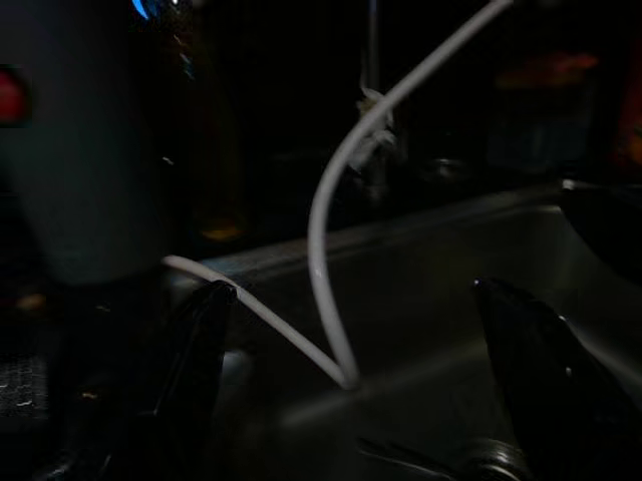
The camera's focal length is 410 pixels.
> Please tell me the depth of point (223,265) as seen from the camera. Reply in plain English.
Approximately 15.8in.
> Estimate how far from the lens point (447,224) is. Reply in plain English.
That's 18.5in.
> Between point (223,265) and point (234,260), how far is it? Reply in plain English.
Approximately 0.5in.
> Would you say point (344,364) lies more than 5in from where the camera is? Return a boolean.
true
> In the actual world, point (344,254) is how far from point (168,268)? Reply in plain English.
They're about 7.0in apart.
